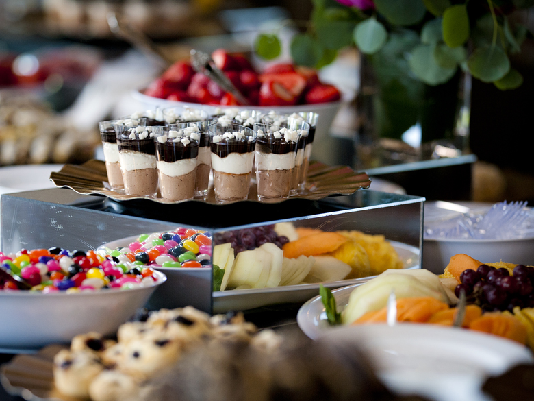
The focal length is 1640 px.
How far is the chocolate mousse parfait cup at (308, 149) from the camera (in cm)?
136.7
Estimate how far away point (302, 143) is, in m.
1.34
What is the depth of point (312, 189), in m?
1.37
